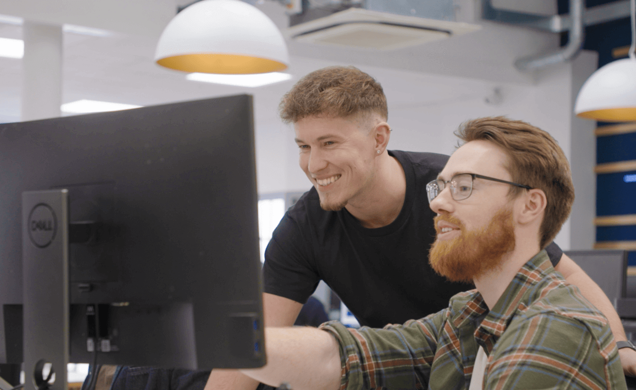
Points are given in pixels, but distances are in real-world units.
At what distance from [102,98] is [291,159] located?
2.58 m

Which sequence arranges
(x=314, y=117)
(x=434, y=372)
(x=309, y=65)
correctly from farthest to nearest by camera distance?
(x=309, y=65)
(x=314, y=117)
(x=434, y=372)

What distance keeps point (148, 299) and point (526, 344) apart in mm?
547

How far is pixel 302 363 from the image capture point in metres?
1.18

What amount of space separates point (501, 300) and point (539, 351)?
170 millimetres

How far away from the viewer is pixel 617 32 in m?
6.27

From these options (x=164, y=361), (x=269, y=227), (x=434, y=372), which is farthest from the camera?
(x=269, y=227)

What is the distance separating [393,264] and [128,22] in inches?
137

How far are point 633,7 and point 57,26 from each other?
392cm

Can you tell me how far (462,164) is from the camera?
1262mm

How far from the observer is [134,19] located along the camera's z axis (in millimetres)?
4633

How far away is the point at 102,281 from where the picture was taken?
0.98 m

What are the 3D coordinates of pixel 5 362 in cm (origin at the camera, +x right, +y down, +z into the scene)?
(-48, 26, 109)

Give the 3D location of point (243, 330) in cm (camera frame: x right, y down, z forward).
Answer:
(-9, 17, 89)

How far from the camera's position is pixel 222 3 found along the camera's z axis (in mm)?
2404

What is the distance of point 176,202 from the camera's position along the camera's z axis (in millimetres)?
936

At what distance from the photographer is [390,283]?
5.64ft

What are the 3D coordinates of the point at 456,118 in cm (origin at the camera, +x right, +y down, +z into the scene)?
(146, -81, 749)

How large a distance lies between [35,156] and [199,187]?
0.30m

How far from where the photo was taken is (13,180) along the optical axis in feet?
3.50

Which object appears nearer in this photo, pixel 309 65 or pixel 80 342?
pixel 80 342

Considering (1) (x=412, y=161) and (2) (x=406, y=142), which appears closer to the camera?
(1) (x=412, y=161)

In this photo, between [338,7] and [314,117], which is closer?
[314,117]
